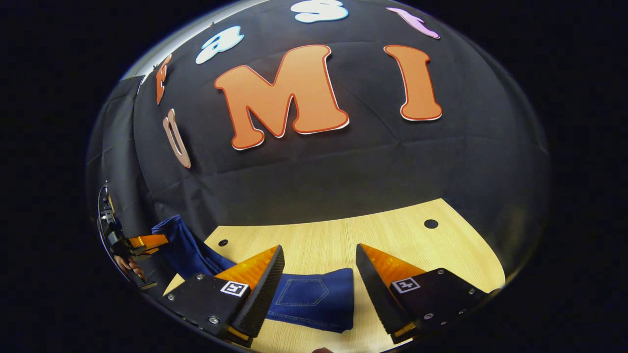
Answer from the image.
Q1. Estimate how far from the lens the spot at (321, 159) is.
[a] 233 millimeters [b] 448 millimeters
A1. [b]

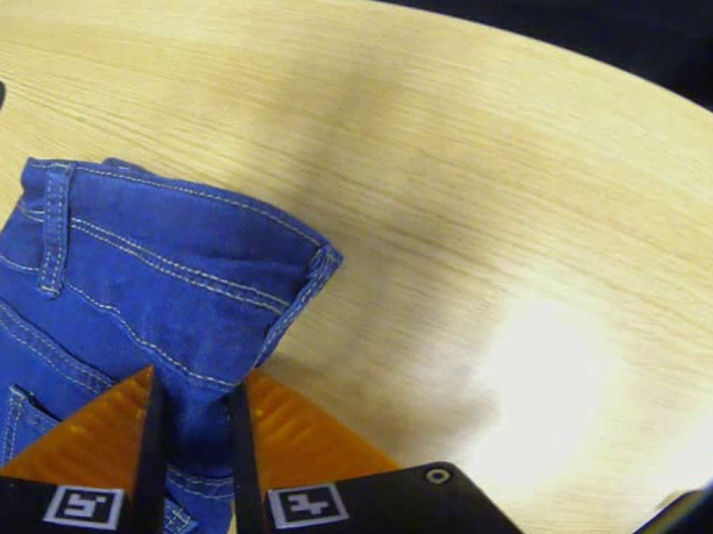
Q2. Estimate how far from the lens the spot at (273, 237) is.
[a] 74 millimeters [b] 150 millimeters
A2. [b]

